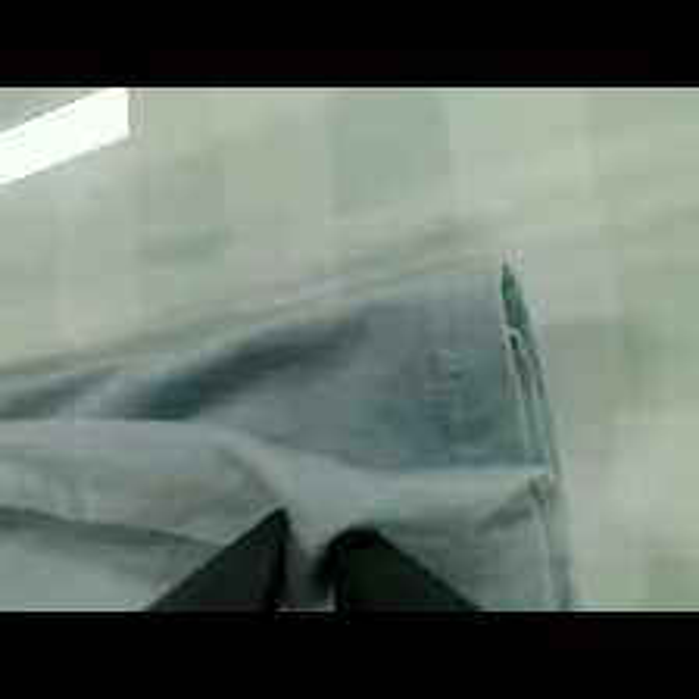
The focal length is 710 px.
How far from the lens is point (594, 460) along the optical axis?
0.190 metres

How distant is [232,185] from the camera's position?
249 mm

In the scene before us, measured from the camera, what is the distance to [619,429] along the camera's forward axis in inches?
7.40

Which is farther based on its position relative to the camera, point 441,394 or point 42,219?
point 42,219

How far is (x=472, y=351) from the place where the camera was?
0.648ft

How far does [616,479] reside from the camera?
18.7cm

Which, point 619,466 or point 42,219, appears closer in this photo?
point 619,466

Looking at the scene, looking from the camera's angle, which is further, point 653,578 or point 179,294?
point 179,294

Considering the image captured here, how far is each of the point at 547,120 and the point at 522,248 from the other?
0.126 feet

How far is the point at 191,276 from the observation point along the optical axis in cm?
25.0

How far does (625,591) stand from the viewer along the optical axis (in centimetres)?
18.4

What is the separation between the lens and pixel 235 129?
25.1 centimetres

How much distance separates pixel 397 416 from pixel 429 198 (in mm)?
69

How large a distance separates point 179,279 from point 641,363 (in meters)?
0.150

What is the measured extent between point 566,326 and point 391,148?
0.079 m

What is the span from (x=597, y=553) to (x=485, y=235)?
9.4cm

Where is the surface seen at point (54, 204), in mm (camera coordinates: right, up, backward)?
(-98, 73, -283)

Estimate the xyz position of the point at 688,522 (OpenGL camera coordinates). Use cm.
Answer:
(9.7, -3.3, -18.0)

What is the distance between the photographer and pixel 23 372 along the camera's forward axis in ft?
0.903

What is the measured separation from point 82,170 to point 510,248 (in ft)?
0.553

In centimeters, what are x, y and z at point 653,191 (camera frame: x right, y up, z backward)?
(9.3, 5.2, -19.0)
